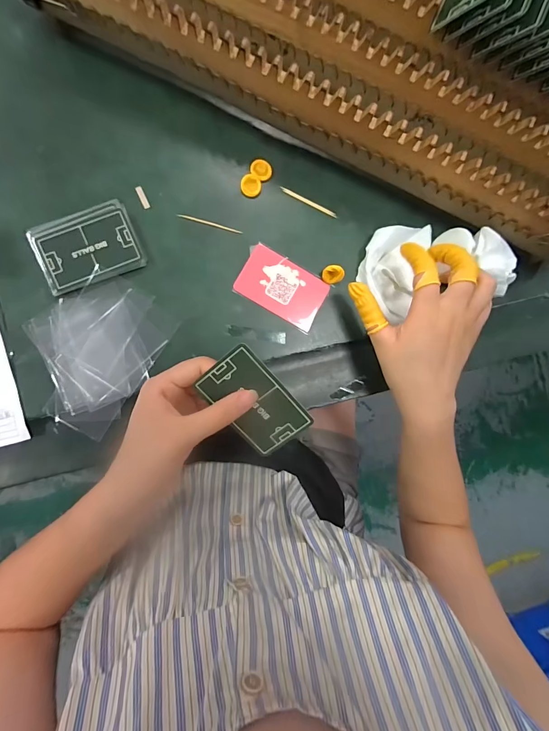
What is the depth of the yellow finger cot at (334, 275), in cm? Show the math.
Edges: (321, 274), (345, 274)
Real size ≈ 2.4 cm
Apparent size = 345 - 321 = 24 px
Focal length ≈ 340 px
Depth = focal length * real size / apparent size = 340 * 2.4 / 24 = 34.0 cm
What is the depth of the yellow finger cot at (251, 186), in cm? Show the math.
Edges: (250, 173), (250, 199)
Real size ≈ 2.6 cm
Apparent size = 199 - 173 = 26 px
Depth = focal length * real size / apparent size = 340 * 2.6 / 26 = 34.0 cm
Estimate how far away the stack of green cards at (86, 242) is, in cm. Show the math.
Edges: (38, 265), (134, 232)
Real size ≈ 9.4 cm
Apparent size = sqrt((134 - 38)^2 + (265 - 232)^2) = 102 px
Depth = focal length * real size / apparent size = 340 * 9.4 / 102 = 31.3 cm
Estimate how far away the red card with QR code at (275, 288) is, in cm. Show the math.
Edges: (244, 265), (319, 309)
Real size ≈ 8.8 cm
Apparent size = sqrt((319 - 244)^2 + (309 - 265)^2) = 87 px
Depth = focal length * real size / apparent size = 340 * 8.8 / 87 = 34.4 cm
